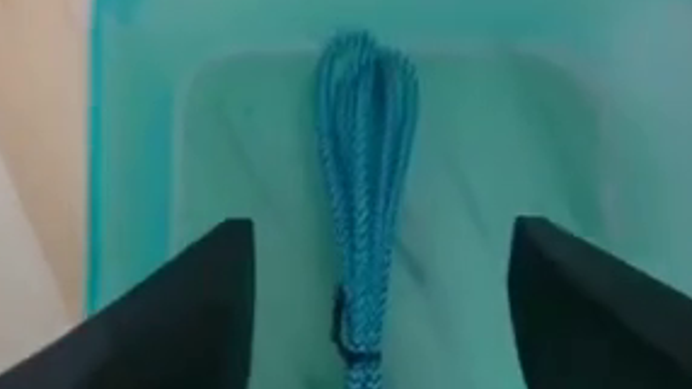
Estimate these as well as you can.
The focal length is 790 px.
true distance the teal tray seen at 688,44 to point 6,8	17 cm
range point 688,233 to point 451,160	6 cm
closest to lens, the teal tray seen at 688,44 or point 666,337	point 666,337
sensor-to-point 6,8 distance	19 cm
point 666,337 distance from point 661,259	14 cm
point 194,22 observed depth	19 cm
